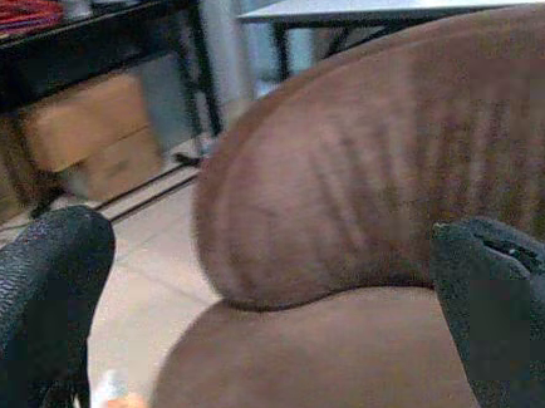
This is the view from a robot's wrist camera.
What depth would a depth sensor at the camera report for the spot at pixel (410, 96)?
In this image, the depth of the spot at pixel (410, 96) is roughly 71.5 cm.
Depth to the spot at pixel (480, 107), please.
From the lens, the spot at pixel (480, 107) is about 67.2 cm away.
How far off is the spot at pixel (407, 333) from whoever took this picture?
In this image, the depth of the spot at pixel (407, 333) is roughly 67.4 cm.
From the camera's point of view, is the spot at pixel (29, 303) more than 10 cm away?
no
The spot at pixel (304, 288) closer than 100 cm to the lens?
yes
